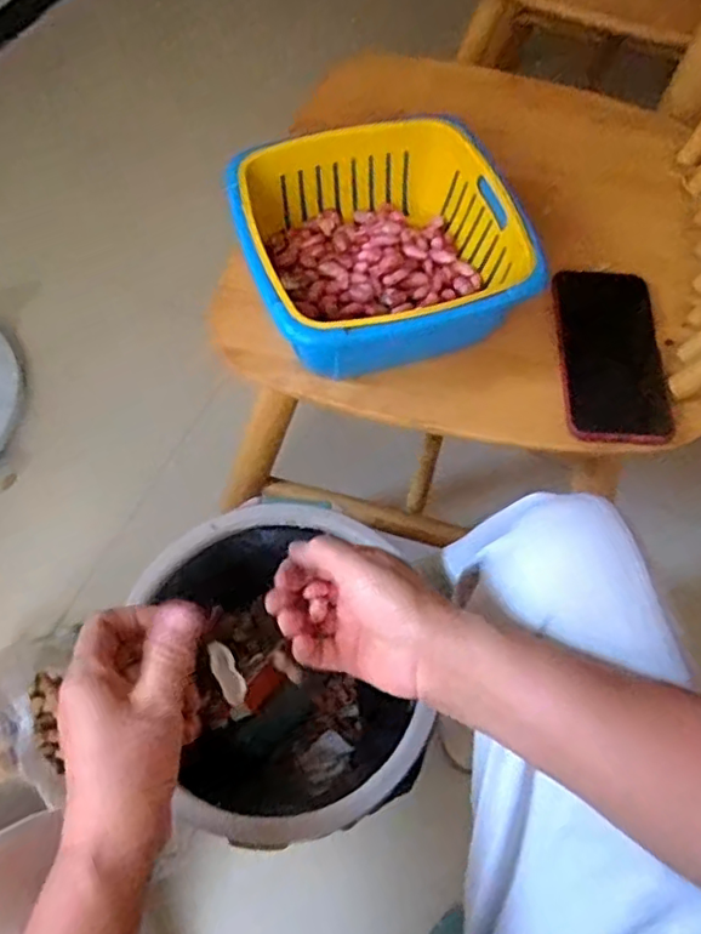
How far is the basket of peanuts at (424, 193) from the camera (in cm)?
54.3
